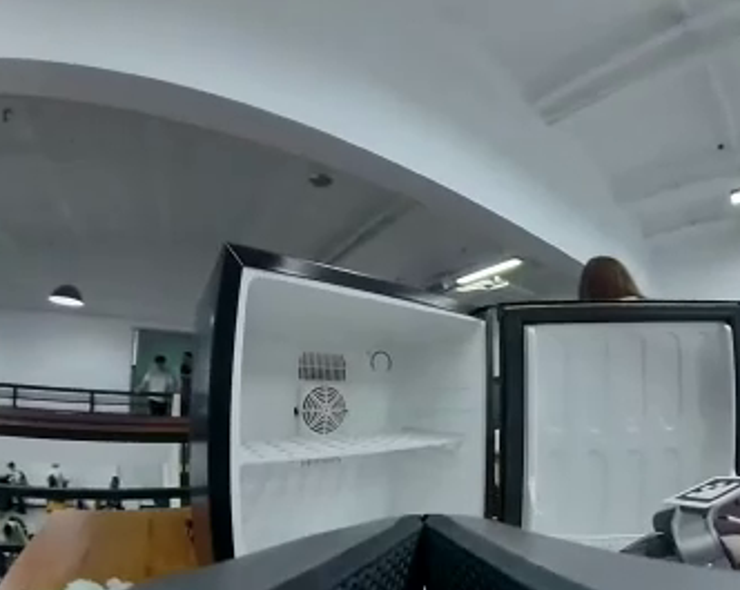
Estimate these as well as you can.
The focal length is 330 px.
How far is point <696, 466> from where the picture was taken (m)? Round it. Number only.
0.31
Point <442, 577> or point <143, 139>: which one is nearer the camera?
point <442, 577>
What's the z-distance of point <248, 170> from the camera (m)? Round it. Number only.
3.00
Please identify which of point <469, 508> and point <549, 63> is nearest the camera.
point <469, 508>
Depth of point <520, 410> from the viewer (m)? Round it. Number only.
0.44
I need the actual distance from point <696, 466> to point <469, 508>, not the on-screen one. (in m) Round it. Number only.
0.37
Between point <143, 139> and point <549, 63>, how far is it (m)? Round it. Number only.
3.30
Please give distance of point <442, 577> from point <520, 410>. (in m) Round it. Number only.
0.42
